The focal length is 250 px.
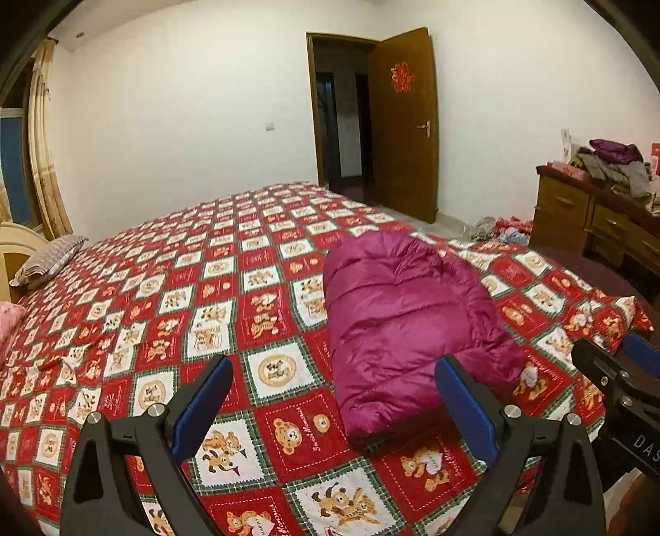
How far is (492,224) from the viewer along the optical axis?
1.620m

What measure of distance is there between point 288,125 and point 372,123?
1085 mm

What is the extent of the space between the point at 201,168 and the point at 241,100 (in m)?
0.671

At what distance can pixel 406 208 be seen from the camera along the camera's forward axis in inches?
100.59

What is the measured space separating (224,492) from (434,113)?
249.9 centimetres

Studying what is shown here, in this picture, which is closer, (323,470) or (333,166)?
(323,470)

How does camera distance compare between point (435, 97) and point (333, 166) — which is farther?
point (333, 166)

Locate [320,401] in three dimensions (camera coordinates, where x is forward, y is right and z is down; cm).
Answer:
(27.6, -1.7, 13.1)

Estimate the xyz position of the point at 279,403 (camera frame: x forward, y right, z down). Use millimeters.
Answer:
(274, -65, 135)

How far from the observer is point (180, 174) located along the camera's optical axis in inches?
65.10

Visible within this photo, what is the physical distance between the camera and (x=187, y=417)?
2.86 inches

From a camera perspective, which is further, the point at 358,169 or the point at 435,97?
the point at 358,169

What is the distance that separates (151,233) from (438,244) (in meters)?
1.149

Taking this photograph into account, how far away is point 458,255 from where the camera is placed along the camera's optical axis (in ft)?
1.737

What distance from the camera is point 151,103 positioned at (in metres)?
1.241

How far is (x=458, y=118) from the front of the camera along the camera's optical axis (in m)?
1.593

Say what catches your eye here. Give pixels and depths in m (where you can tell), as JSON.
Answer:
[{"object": "red bear-print bedspread", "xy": [173, 289], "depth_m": 0.504}, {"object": "magenta puffer jacket", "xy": [396, 313], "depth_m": 0.282}, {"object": "striped pillow", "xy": [50, 260]}]

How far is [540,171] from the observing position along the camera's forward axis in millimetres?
823
